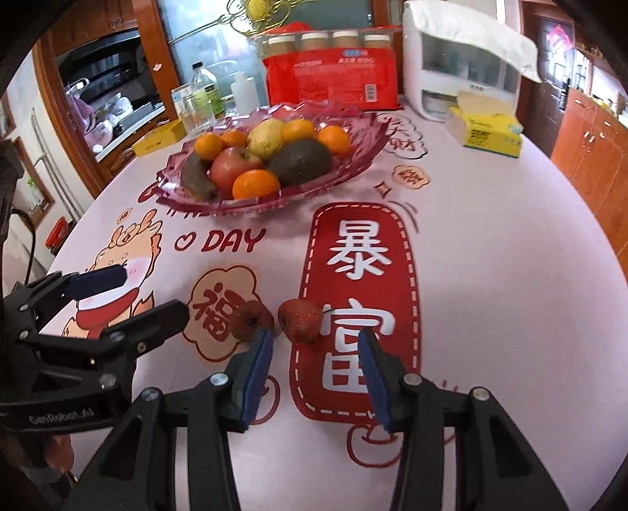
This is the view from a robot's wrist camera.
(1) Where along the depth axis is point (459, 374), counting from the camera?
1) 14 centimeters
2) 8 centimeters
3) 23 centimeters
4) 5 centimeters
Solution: 1
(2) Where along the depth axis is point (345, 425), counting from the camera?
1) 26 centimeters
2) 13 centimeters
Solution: 2
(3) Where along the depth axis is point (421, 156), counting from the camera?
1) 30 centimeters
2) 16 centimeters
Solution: 1
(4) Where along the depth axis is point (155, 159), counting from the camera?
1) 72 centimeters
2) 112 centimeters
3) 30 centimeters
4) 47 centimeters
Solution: 4
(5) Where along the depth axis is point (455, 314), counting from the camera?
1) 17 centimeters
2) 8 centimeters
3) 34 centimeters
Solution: 1
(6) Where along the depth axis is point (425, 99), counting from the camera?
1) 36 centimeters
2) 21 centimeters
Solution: 1
